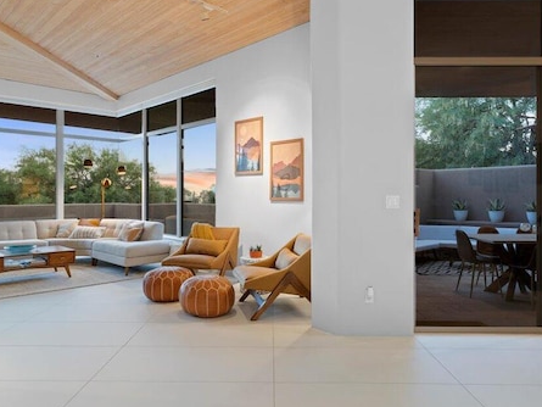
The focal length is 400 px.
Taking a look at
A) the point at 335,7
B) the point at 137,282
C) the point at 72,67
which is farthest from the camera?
the point at 72,67

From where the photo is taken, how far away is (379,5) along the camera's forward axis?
12.3 feet

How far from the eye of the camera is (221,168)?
6.88 m

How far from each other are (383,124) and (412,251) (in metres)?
1.24

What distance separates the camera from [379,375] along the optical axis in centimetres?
298

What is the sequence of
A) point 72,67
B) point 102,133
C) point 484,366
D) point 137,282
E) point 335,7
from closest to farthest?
1. point 484,366
2. point 335,7
3. point 137,282
4. point 72,67
5. point 102,133

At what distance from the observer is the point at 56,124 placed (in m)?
9.08

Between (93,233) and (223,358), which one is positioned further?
(93,233)

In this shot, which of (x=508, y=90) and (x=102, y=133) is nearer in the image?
(x=508, y=90)

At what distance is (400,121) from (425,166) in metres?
0.53

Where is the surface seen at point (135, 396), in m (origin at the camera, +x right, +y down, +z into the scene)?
(-0.89, 1.26, 2.66)

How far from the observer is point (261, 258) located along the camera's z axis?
5652 mm

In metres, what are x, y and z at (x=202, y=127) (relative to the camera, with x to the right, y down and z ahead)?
(-1.30, -1.45, 7.50)

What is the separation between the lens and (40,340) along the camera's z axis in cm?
366

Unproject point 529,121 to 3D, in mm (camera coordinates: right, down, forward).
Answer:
(2534, -811, 3905)

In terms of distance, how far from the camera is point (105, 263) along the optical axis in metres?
7.75

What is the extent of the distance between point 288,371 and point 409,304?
145 cm

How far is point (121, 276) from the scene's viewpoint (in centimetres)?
662

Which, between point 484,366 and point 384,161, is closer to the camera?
point 484,366

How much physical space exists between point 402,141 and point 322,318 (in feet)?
6.24

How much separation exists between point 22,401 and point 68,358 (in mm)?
673

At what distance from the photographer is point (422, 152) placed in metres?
3.95

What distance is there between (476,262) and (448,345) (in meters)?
0.90
